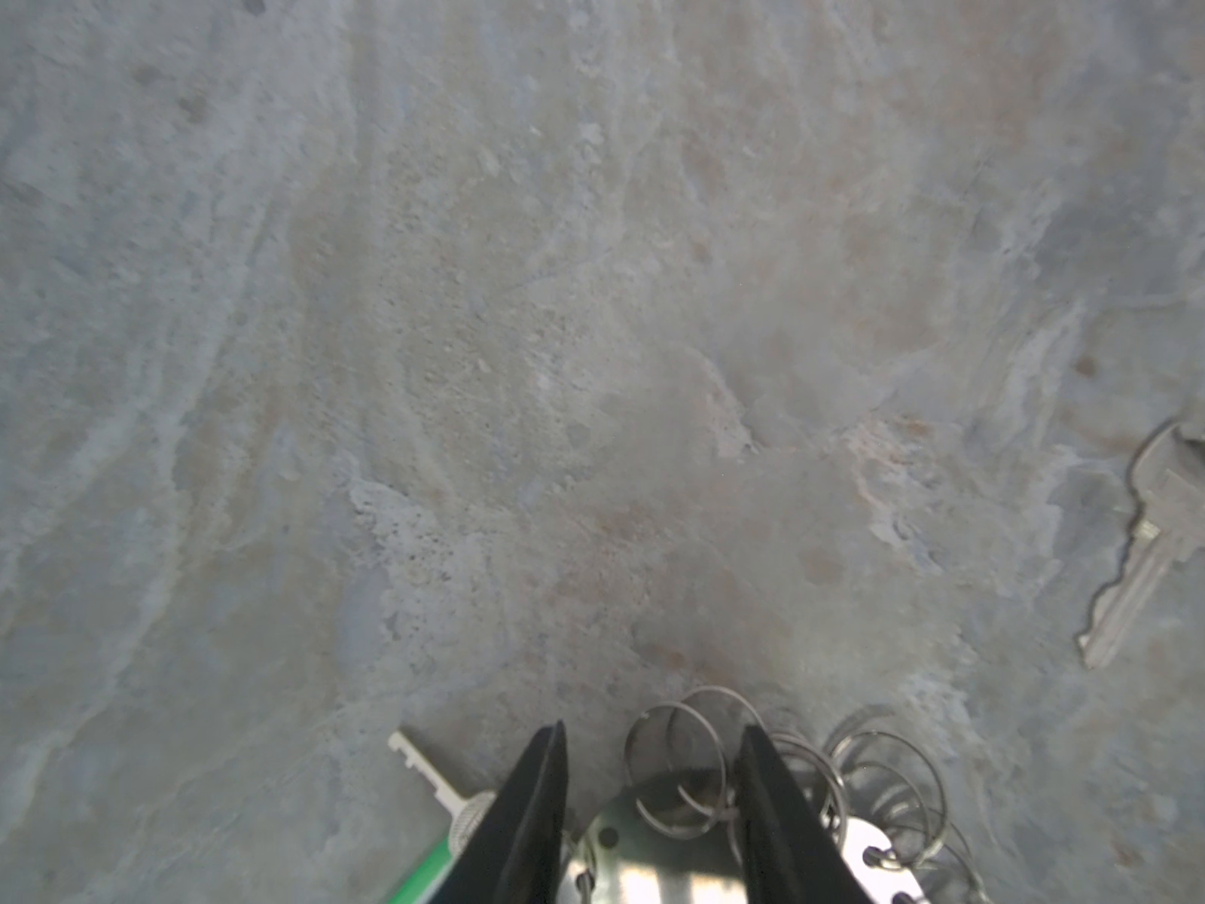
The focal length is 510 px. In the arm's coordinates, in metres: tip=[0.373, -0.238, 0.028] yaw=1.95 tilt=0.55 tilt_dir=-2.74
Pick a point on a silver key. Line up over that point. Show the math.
Silver key: pixel (1191, 516)
Spot straight below the gripper: (652, 717)
Offset right in the image: about 0.115 m
Offset up in the image: about 0.040 m
Image right, in the arm's axes = (cos(yaw), sin(yaw)) = (cos(1.95), sin(1.95)) = (-0.370, 0.929)
Image up, in the arm's axes = (-sin(yaw), cos(yaw)) = (-0.929, -0.370)
Move = offset right * image right + offset up * image up = 0.115 * (-0.370, 0.929) + 0.040 * (-0.929, -0.370) = (-0.080, 0.092) m
New position = tip + move = (0.373, -0.238) + (-0.080, 0.092) = (0.293, -0.146) m
Length of the move = sqrt((-0.080)^2 + 0.092^2) = 0.122 m
Already lined up (within 0.02 m)? 0.122 >= 0.02, so no
